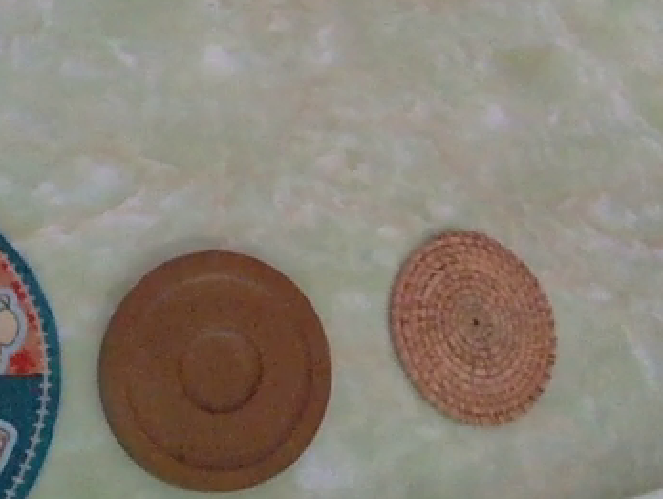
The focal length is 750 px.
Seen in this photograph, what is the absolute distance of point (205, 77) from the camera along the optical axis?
1.311 feet

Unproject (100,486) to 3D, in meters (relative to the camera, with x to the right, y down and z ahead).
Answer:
(-0.098, 0.100, 0.326)

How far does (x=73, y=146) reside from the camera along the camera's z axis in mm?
360

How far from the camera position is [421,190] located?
43.8 centimetres

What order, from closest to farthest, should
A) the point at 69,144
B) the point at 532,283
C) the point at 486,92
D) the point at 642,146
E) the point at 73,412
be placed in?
the point at 73,412
the point at 69,144
the point at 532,283
the point at 486,92
the point at 642,146

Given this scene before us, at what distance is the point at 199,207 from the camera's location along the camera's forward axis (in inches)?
14.90

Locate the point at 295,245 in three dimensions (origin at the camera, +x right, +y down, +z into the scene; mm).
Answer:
(-19, -3, 395)

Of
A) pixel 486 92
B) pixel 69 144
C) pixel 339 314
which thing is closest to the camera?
pixel 69 144

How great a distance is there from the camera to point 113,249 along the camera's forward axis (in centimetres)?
35.5

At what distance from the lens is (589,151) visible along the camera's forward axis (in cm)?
50.4

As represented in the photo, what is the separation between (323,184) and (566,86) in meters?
0.211

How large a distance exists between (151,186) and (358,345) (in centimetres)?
13.3

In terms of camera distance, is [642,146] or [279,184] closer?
[279,184]

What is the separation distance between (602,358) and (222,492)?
0.245 meters

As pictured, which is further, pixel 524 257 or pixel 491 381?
pixel 524 257

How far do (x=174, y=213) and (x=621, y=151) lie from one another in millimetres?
319

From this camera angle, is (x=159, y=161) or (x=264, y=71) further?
(x=264, y=71)

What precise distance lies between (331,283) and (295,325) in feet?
0.119

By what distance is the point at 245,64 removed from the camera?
0.412 meters

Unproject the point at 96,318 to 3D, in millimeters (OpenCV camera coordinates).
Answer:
(-107, 31, 344)

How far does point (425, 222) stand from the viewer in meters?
0.432

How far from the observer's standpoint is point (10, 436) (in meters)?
0.315

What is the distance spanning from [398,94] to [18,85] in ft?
0.703
